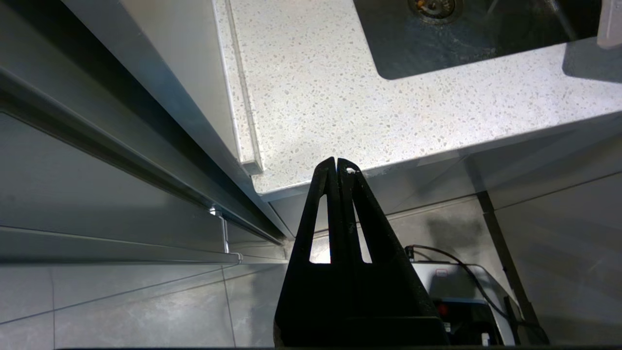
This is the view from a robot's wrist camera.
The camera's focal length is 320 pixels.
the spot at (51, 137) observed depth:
12.7 cm
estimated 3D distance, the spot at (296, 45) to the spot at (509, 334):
96.7 cm
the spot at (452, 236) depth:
119.8 cm
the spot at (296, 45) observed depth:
38.7 cm
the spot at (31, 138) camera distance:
11.6 cm
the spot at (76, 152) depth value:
14.1 cm
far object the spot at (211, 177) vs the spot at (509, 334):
the spot at (509, 334)
